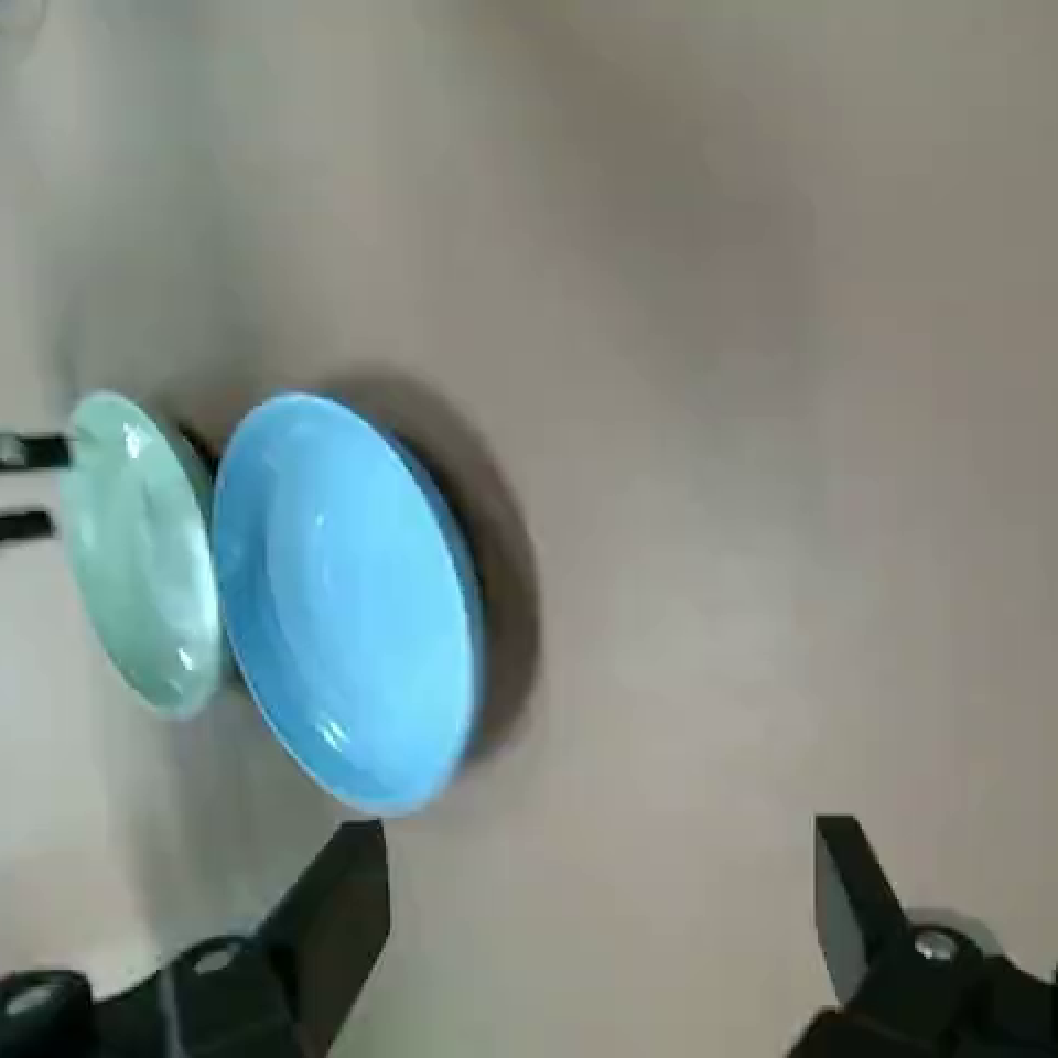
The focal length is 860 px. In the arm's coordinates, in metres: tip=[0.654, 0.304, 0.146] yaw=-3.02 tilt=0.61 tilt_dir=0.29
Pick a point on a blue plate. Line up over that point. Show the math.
Blue plate: at (349, 589)
Where the gripper would land: (878, 628)
Error right in the picture ~ -0.255 m
Error up in the picture ~ -0.024 m (measured in the arm's xy plane; from this camera angle, the point appears above the landing spot)
Picture right, in the arm's axes = (cos(yaw), sin(yaw)) = (cos(-3.02), sin(-3.02)) = (-0.993, -0.121)
Picture up, in the arm's axes = (-sin(yaw), cos(yaw)) = (0.121, -0.993)
Move = error right * picture right + error up * picture up = -0.255 * (-0.993, -0.121) + (-0.024) * (0.121, -0.993) = (0.250, 0.055) m
Target = tip + move = (0.654, 0.304) + (0.250, 0.055) = (0.904, 0.359) m
Distance to move = sqrt(0.250**2 + 0.055**2) = 0.256 m
Lined up to begin with (within 0.02 m)? 0.256 >= 0.02, so no
